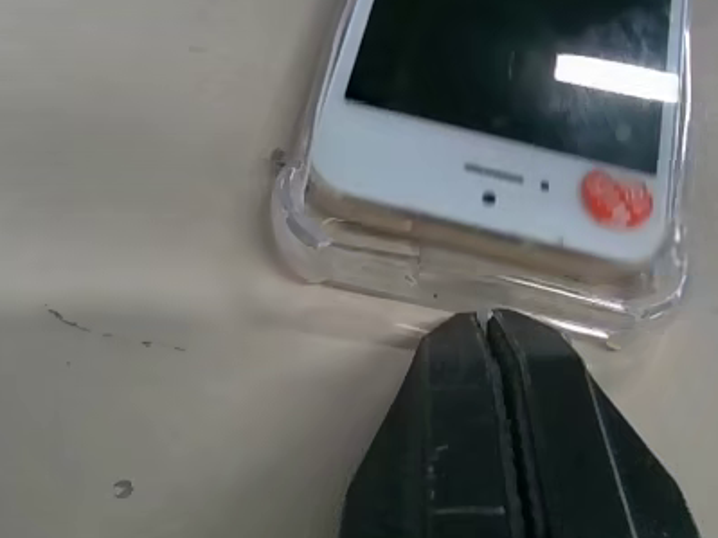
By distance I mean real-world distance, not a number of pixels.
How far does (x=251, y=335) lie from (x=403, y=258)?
0.024 metres

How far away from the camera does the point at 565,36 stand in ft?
0.376

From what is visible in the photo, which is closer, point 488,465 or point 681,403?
point 488,465

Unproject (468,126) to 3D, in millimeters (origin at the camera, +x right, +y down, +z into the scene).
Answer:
(16, -21, 106)

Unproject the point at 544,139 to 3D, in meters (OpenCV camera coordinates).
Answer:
(0.028, -0.020, 0.106)

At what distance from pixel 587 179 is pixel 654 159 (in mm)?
13

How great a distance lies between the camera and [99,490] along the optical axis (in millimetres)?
90

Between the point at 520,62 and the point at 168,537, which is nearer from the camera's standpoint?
the point at 168,537

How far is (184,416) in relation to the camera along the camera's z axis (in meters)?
0.094

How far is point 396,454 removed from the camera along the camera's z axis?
0.068 meters

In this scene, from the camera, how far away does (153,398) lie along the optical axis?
3.76 inches

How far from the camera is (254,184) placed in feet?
0.358

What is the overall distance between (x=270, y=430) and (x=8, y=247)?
4.7 cm

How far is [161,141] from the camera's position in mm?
113

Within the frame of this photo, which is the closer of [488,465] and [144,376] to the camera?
[488,465]

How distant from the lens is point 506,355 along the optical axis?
0.079 m

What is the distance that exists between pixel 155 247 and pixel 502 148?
53 millimetres

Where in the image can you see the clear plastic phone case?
[315, 243]
